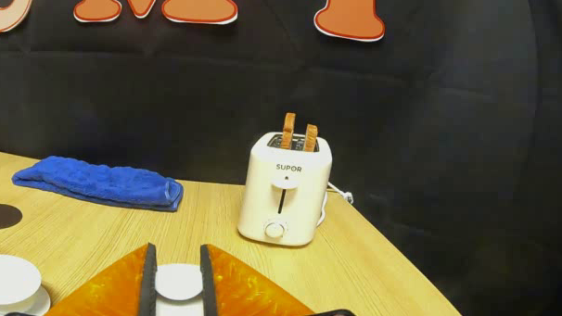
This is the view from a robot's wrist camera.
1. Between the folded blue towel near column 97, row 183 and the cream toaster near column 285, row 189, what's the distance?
That's roughly 362 millimeters.
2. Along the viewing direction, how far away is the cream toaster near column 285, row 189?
I'd estimate 391 millimeters.
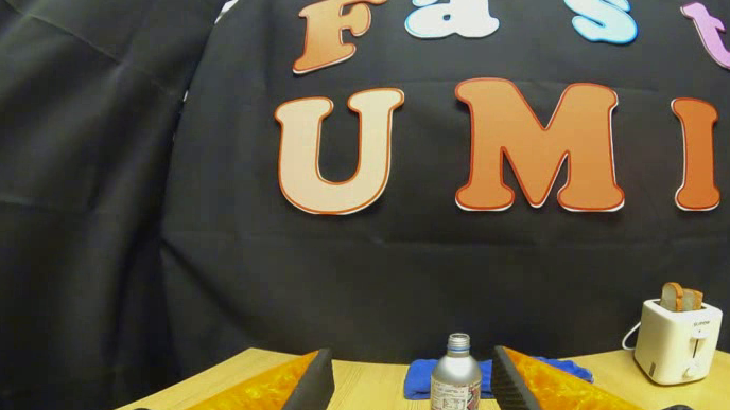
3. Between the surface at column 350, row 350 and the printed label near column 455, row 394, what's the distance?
That's roughly 393 millimeters.
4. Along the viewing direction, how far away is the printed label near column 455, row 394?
I'd estimate 307 millimeters.
